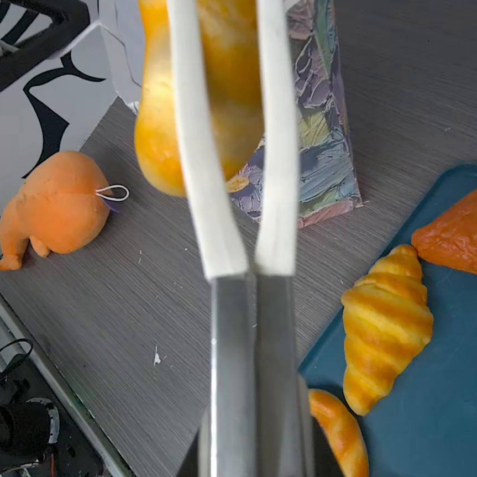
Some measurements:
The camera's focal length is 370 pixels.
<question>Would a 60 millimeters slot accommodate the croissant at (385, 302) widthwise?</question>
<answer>no</answer>
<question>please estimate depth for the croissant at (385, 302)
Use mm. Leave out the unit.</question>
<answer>332</answer>
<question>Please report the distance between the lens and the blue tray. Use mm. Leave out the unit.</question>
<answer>321</answer>
